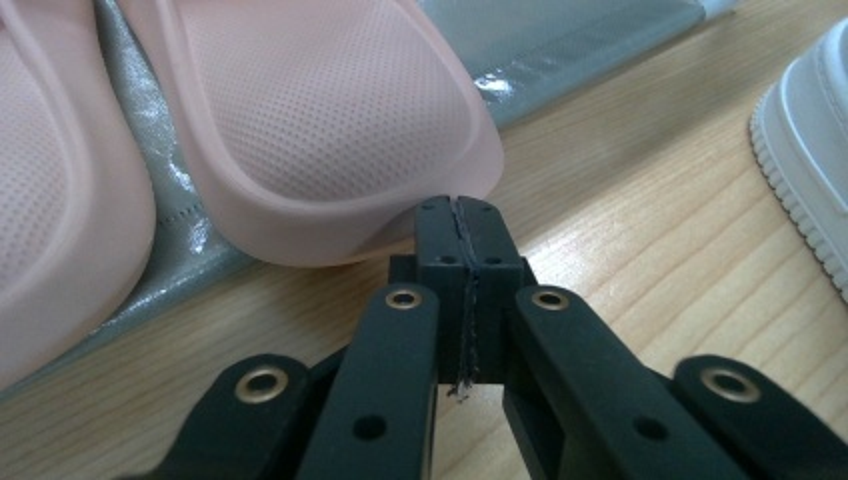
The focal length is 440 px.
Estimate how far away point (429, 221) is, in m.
0.09
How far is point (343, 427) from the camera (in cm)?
5.1
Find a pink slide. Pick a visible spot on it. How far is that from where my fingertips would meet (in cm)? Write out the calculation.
Where the fingertips would meet: pixel (443, 221), depth ≈ 10.8 cm
Pink slide: pixel (335, 125), depth ≈ 11.2 cm
Ahead = object depth − fingertip depth = 11.2 − 10.8 = 0.4 cm
Right of the fingertips ≈ -2.8 cm
Down from the fingertips ≈ -2.5 cm
Straight-line distance = √(ahead² + right² + down²) = √(0.4² + (-2.8)² + (-2.5)²) = 3.8 cm
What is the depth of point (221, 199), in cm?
11.2
